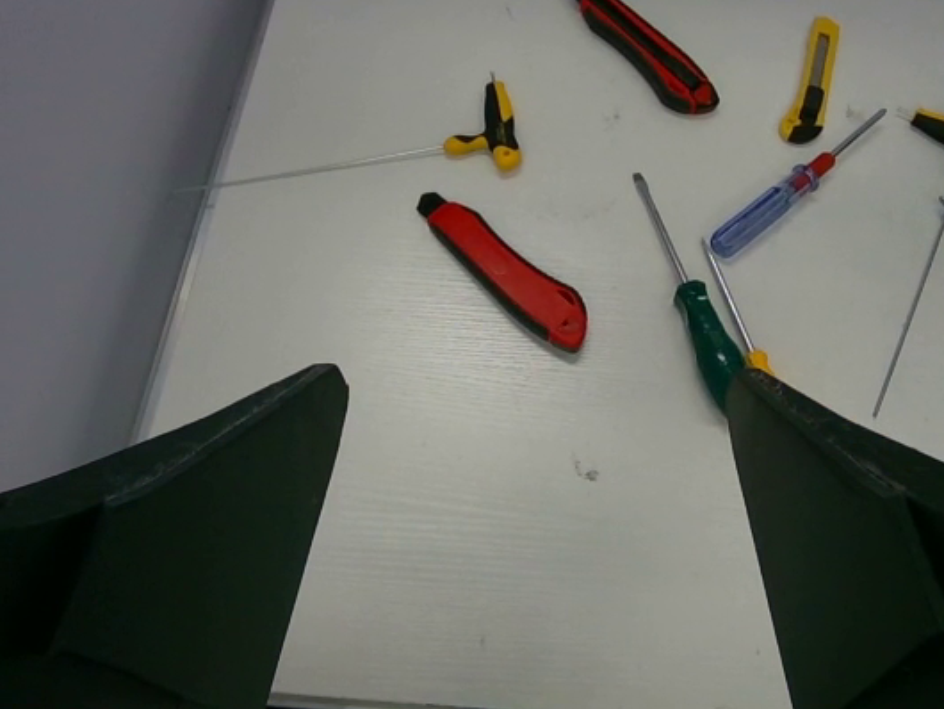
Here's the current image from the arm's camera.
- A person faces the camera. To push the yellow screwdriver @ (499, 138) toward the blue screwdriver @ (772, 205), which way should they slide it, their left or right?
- Left.
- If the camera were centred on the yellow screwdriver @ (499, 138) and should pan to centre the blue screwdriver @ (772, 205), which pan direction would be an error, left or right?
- Left.
